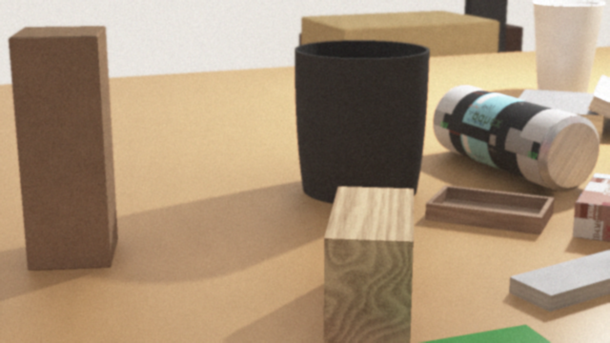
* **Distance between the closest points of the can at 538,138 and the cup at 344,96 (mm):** 54
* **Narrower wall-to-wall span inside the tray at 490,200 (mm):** 38
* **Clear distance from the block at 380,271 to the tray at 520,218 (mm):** 97
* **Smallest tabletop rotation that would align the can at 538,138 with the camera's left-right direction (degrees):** 64
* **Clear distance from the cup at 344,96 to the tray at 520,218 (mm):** 20
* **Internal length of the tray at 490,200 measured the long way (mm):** 65
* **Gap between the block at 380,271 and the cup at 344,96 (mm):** 118
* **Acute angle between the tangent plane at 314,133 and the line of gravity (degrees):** 3
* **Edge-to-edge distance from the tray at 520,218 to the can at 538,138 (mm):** 36
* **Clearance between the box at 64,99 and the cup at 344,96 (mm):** 135
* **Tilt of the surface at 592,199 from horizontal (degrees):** 1
